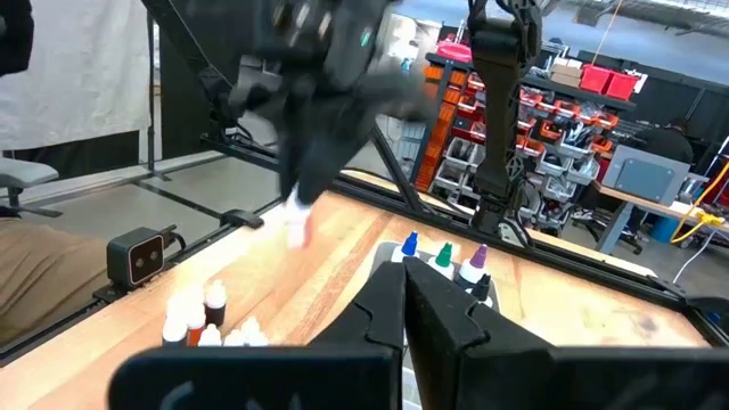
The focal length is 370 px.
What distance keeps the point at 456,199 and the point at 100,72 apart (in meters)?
2.16

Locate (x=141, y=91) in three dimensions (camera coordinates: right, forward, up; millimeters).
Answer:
(-1402, 2277, 717)

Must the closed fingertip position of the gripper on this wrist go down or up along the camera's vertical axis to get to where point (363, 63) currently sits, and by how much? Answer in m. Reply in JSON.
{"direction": "up", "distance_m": 0.125}

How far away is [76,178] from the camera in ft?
6.89

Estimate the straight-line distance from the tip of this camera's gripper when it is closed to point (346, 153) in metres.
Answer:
0.17

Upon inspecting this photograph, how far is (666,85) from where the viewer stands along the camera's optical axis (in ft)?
11.83

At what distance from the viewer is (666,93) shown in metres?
3.61

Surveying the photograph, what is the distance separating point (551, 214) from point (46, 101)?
110.13 inches

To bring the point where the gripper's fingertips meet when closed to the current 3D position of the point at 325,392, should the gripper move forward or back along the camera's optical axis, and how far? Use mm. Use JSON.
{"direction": "back", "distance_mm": 74}

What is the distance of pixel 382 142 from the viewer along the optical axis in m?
0.71

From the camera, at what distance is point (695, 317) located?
2.020ft

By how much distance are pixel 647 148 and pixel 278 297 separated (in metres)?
2.39

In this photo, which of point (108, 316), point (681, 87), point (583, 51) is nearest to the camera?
point (108, 316)

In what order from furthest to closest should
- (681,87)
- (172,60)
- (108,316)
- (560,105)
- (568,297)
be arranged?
(681,87) > (172,60) > (560,105) > (568,297) > (108,316)

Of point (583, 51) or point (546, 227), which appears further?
point (583, 51)

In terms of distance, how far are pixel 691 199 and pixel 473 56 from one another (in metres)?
2.36

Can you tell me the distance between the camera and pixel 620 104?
6.372ft

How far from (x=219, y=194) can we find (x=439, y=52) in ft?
5.81

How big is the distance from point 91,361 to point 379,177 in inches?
26.30

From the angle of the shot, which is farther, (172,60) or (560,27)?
(560,27)

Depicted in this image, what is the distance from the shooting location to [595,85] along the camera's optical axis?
1.97m

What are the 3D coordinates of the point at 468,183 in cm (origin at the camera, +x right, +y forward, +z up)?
(63.1, 225.5, 13.7)

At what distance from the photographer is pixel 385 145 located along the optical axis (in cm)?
71.2

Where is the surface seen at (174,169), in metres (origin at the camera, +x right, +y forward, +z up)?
(-1.412, 2.700, 0.274)

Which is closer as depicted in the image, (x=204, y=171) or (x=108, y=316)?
(x=108, y=316)

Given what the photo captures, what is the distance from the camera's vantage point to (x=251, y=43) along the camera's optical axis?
22.8cm

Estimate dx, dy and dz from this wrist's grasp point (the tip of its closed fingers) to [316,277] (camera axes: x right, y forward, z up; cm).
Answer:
(-7.5, 36.6, -7.3)
